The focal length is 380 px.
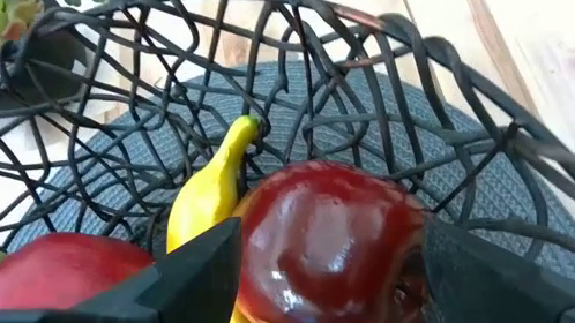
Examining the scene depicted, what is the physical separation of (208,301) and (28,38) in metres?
0.14

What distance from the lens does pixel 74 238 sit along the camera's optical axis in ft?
0.53

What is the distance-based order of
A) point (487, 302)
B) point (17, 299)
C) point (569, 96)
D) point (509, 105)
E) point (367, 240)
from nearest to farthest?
point (487, 302), point (509, 105), point (367, 240), point (17, 299), point (569, 96)

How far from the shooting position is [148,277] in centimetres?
6.9

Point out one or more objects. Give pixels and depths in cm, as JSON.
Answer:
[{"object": "banana", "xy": [209, 193], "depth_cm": 14.9}, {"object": "dark red apple", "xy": [331, 260], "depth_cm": 11.8}]

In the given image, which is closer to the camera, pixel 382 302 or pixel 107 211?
pixel 382 302

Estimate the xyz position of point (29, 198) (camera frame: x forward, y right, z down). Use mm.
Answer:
(269, -183, 27)

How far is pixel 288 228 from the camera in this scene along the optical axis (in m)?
0.12

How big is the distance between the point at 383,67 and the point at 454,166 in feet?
0.24

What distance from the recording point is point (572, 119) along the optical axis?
0.615 feet

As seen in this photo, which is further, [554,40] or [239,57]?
[239,57]

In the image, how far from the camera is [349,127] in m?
0.21

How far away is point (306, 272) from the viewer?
11.9 centimetres

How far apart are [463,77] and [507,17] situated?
0.503 ft

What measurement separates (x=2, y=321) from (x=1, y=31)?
0.27 metres

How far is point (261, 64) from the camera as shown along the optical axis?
249 millimetres

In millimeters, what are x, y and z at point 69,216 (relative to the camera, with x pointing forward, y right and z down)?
(249, -143, 36)

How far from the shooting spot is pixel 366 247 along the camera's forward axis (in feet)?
0.38
